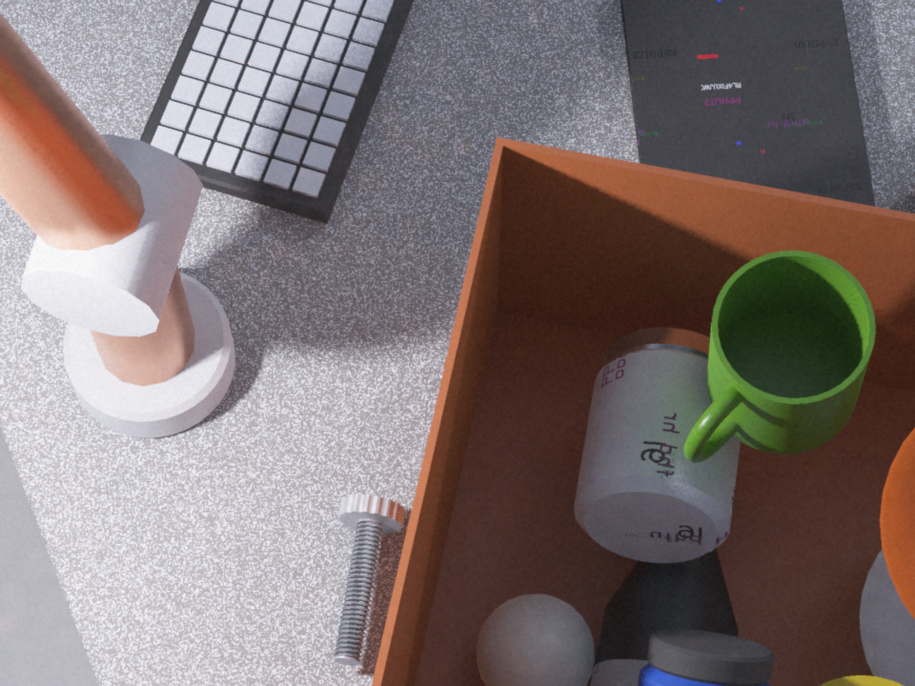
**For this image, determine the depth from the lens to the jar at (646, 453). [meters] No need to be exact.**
1.2

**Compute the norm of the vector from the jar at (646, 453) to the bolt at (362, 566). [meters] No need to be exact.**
0.2

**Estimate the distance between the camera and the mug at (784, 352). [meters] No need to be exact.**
1.3

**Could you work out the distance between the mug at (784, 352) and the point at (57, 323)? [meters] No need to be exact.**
0.5

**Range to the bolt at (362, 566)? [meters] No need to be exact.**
1.3

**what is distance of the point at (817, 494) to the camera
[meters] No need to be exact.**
1.4

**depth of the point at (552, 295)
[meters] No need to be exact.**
1.4

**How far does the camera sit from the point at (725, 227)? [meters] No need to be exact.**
1.2

